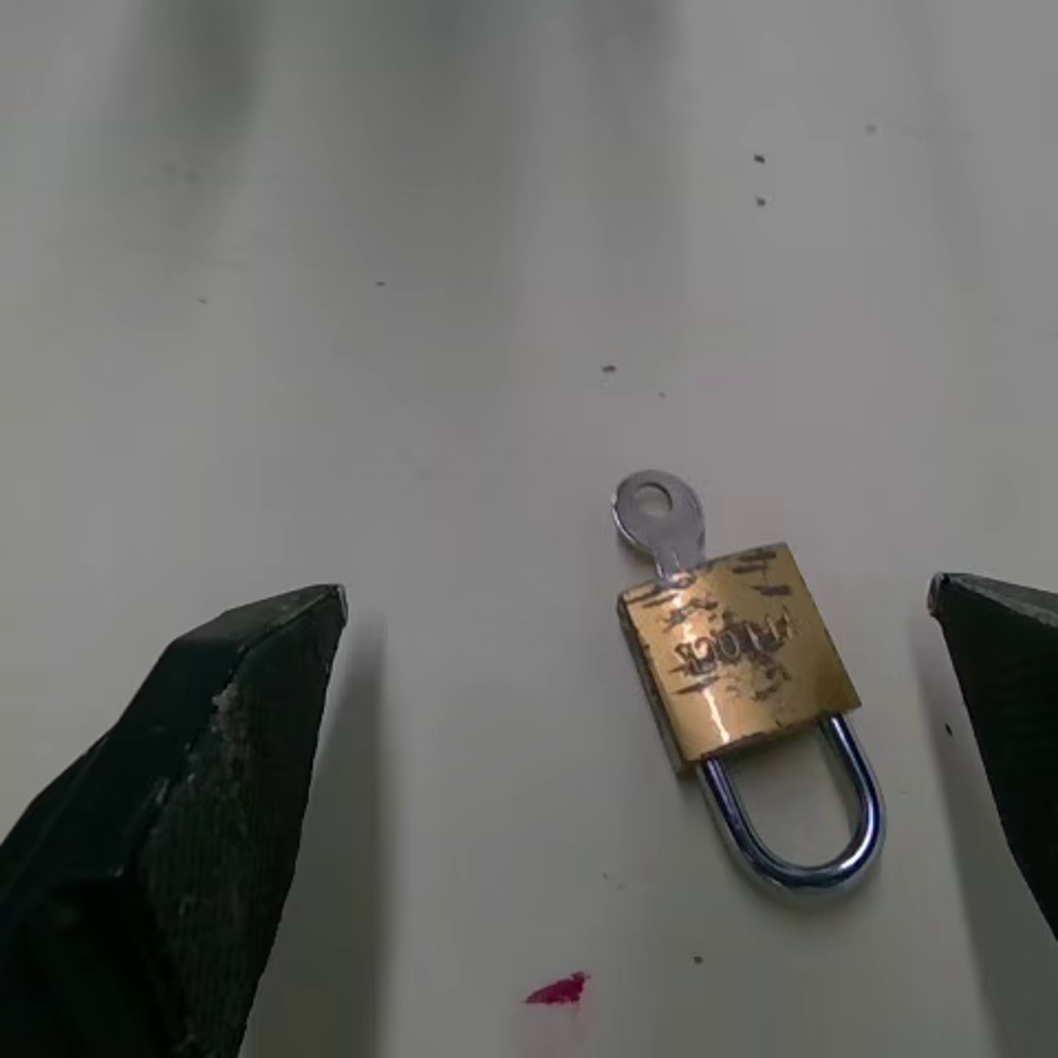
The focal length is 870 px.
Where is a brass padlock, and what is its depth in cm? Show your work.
Position in the image: (728, 638)
Opposite edges: (672, 477), (824, 890)
Size in the image = √((824 - 672)² + (890 - 477)²) = 440 px
True size ≈ 5.6 cm
Depth = focal length · true size / size in the image = 870 · 5.6 / 440 = 11.1 cm
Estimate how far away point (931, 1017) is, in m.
0.094
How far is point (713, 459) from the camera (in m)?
0.127
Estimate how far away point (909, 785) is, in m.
0.105
